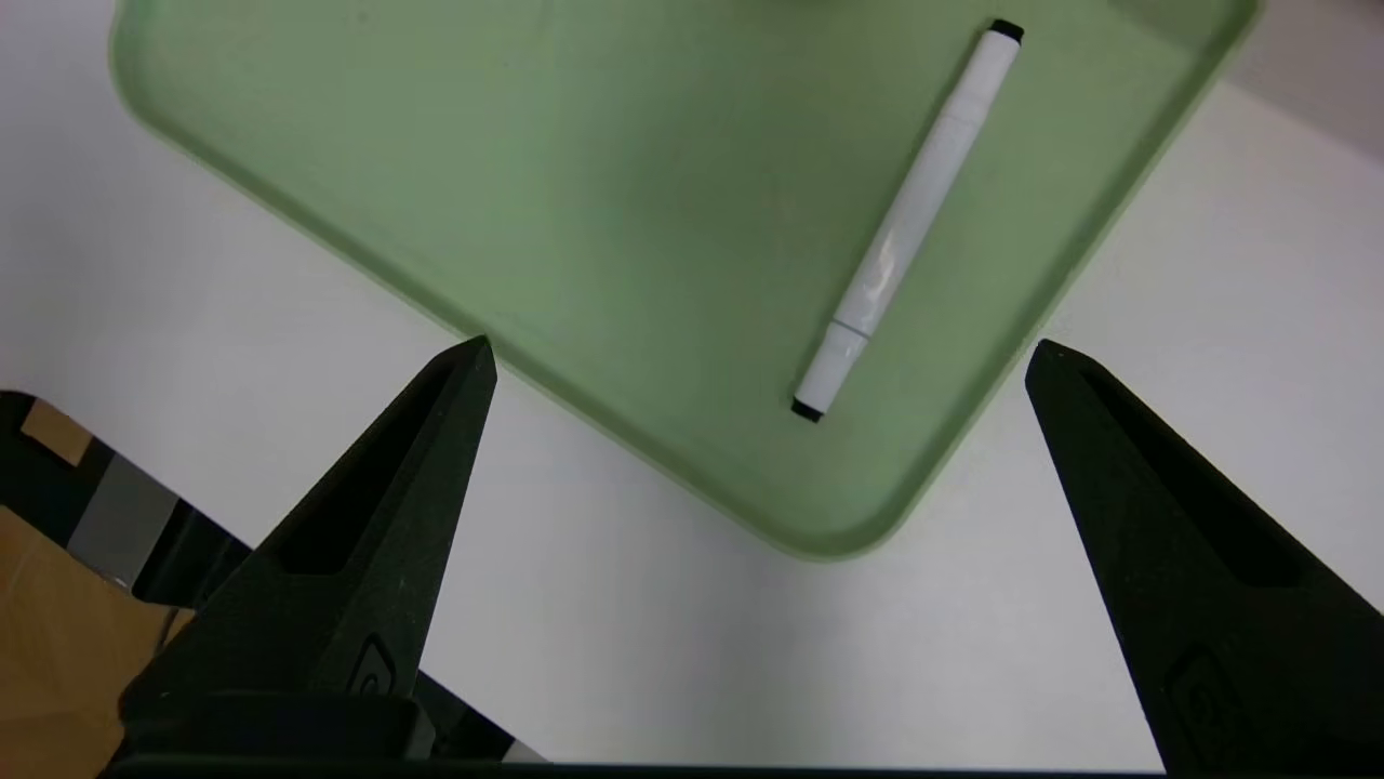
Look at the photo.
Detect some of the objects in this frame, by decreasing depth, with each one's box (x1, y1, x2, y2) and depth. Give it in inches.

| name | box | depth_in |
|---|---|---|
| green tray | [112, 0, 1256, 558] | 10.8 |
| white marker pen | [793, 19, 1023, 422] | 9.7 |

